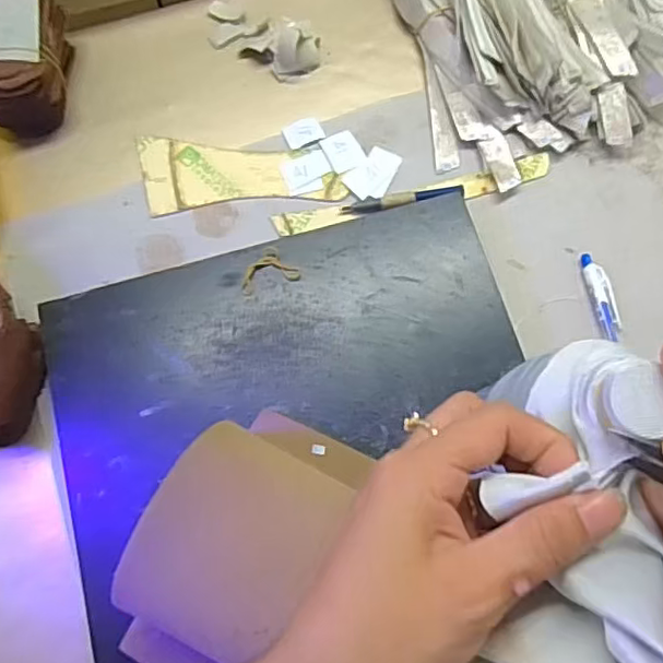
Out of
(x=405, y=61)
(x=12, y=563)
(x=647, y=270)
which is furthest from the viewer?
(x=405, y=61)

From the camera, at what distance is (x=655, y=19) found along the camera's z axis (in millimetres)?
495

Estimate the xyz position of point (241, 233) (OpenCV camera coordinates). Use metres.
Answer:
(-0.066, -0.071, 0.470)

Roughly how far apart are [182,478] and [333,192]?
266 mm

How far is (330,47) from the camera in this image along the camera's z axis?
1.698 feet

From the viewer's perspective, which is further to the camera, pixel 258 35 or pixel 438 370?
pixel 258 35

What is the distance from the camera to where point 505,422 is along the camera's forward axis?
0.22 m

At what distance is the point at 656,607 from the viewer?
0.21 meters

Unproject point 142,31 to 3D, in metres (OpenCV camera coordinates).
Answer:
(-0.154, -0.242, 0.520)

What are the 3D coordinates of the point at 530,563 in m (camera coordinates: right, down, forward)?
(0.061, 0.071, 0.204)

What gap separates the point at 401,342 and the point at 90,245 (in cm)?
23.4

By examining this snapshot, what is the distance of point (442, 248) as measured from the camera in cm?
44.6

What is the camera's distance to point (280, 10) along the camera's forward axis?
1.720 ft

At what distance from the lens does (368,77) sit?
0.51m

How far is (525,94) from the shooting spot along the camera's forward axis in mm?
475

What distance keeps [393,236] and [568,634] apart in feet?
0.93

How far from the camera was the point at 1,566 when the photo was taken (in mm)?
409

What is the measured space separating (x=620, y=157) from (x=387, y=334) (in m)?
0.23

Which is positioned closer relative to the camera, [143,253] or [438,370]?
[438,370]

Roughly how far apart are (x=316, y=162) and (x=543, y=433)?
1.052ft

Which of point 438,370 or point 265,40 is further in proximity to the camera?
point 265,40

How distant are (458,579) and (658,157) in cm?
40.6

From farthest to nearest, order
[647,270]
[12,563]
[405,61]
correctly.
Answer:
[405,61] → [647,270] → [12,563]
